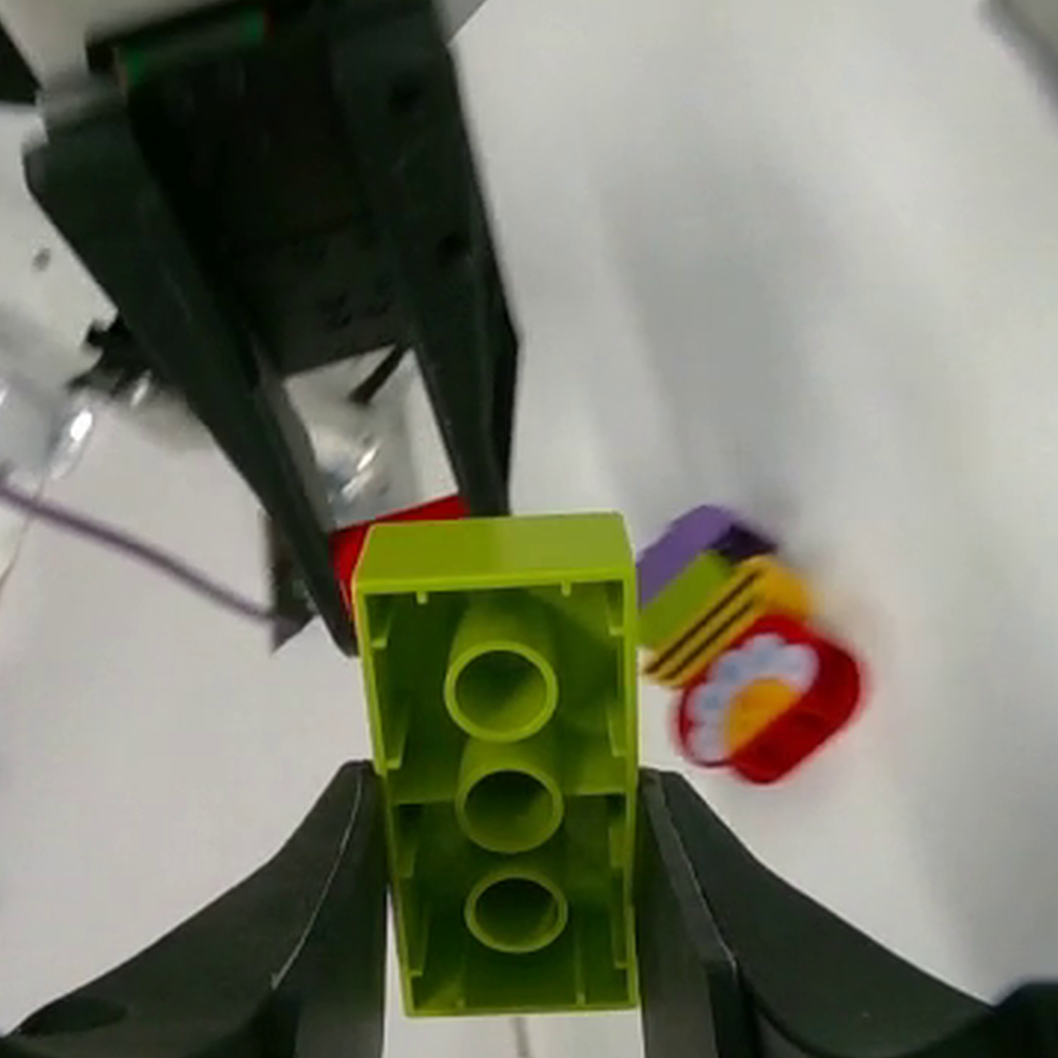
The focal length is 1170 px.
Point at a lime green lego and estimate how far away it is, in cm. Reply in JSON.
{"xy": [495, 622], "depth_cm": 13.3}
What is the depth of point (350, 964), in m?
0.103
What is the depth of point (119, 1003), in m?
0.077
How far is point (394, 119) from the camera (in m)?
0.218
